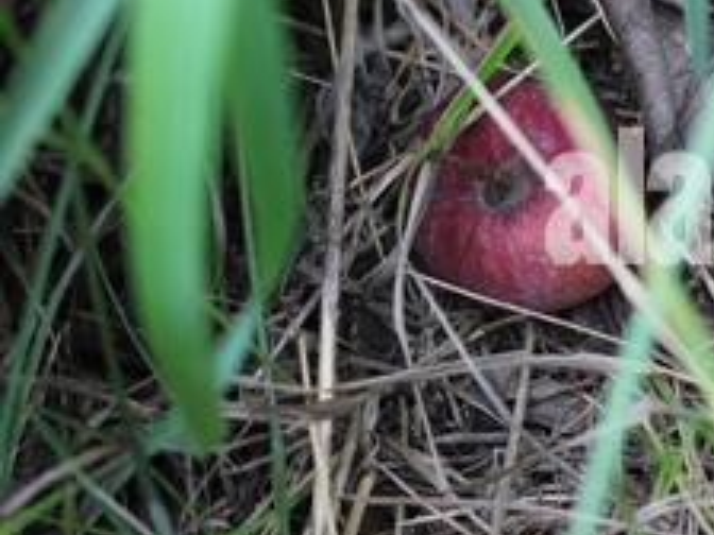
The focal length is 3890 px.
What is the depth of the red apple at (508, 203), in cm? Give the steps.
Edge pixels: (530, 79), (531, 310)
Real size ≈ 6.8 cm
Size in the image = √((531 − 530)² + (310 − 79)²) = 231 px
Depth = focal length × real size / size in the image = 3890 × 6.8 / 231 = 114.5 cm
